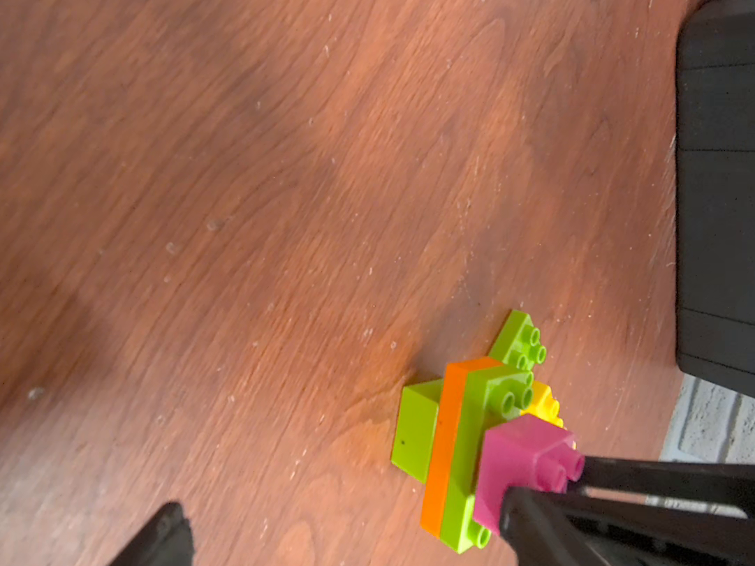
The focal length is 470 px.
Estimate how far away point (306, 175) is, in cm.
14.8
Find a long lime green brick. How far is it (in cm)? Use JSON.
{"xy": [518, 349], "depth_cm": 24.6}
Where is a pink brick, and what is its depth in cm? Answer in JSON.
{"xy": [528, 456], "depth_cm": 16.6}
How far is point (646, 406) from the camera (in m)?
0.494
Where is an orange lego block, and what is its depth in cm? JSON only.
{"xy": [453, 381], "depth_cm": 18.3}
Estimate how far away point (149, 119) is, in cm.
11.5
